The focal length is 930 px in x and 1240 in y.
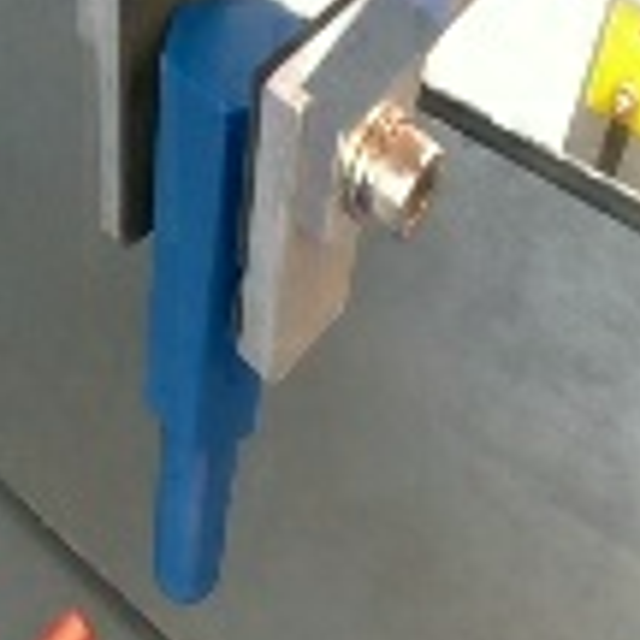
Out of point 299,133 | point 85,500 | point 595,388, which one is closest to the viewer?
point 299,133

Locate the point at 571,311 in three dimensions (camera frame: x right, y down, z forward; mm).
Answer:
(93, -1, 370)

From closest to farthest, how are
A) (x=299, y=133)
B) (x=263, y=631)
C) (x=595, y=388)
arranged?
(x=299, y=133) → (x=595, y=388) → (x=263, y=631)

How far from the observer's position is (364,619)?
14.97 inches

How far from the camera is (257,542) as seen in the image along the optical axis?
15.57 inches

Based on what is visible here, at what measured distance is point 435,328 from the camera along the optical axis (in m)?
0.383

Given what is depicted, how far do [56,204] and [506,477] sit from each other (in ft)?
0.732

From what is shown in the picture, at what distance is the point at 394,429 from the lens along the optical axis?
0.384 metres

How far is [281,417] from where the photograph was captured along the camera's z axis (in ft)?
1.301

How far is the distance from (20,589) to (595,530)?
0.809 feet

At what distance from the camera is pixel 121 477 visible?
0.415 meters

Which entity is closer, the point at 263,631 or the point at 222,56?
the point at 222,56

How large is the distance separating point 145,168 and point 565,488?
10.12 inches

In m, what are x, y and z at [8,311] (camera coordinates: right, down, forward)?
(-0.151, -0.004, 0.439)

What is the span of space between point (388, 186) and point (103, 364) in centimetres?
32.4

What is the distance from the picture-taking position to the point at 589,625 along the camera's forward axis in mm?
358

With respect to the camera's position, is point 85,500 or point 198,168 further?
point 85,500

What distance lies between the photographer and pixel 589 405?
1.199ft

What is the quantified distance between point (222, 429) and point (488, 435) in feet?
0.728

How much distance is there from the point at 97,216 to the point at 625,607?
0.253m

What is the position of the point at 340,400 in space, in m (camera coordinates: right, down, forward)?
(0.008, 0.025, 0.391)

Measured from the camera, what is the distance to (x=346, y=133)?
11.7 cm

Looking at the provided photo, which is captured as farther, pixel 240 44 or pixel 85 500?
pixel 85 500
